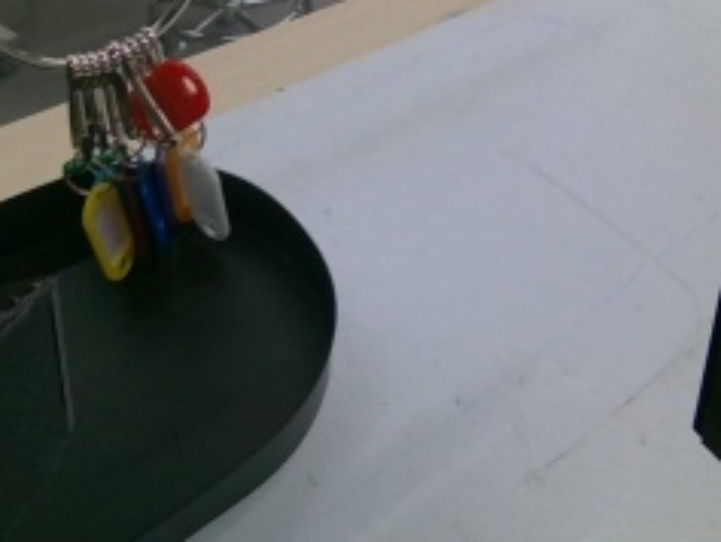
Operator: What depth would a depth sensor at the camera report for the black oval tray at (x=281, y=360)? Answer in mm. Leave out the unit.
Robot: 266
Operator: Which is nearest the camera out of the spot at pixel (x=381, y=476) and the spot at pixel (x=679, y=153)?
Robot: spot at pixel (x=381, y=476)
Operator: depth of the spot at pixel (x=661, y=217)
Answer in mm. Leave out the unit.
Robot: 338
